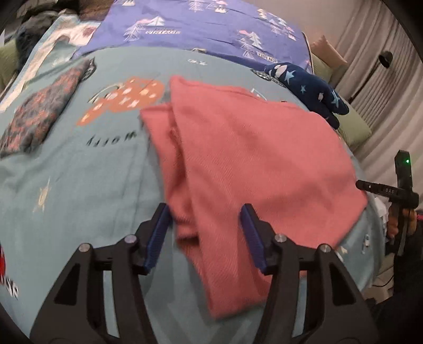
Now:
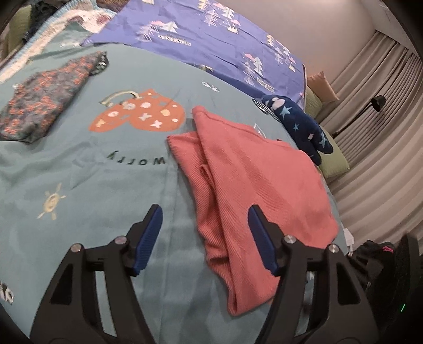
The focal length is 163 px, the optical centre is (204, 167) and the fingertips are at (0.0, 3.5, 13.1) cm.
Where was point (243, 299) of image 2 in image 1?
[221, 296]
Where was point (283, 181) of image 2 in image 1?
[289, 141]
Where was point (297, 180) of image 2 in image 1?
[310, 141]
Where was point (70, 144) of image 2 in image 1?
[59, 143]
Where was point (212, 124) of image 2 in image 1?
[189, 89]
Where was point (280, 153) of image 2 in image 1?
[285, 113]
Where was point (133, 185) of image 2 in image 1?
[105, 164]
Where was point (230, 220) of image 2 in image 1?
[202, 187]
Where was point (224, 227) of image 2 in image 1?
[193, 196]
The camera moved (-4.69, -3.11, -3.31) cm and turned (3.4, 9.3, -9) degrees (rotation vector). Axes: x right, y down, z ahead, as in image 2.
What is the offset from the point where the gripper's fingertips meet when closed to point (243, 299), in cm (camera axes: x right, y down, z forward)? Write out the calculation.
Same point in image 1: (221, 296)
Lens distortion: too large to triangulate
Depth by eye ≈ 11.1 cm
Right of the camera ≈ 3.6 cm
Down from the camera ≈ 12.3 cm
Offset = (right, down, depth) − fingertips = (3.6, 12.3, 11.1) − (0.0, 3.5, 13.1) = (3.6, 8.8, -2.0) cm
Between the fingers? no
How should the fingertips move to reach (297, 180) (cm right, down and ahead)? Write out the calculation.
Same point in image 1: (310, 141)
Lens distortion: too large to triangulate
Depth by eye ≈ 28.4 cm
Right of the camera ≈ 18.5 cm
Down from the camera ≈ 2.7 cm
Offset = (right, down, depth) − fingertips = (18.5, 2.7, 28.4) − (0.0, 3.5, 13.1) = (18.5, -0.8, 15.3) cm
Between the fingers? no
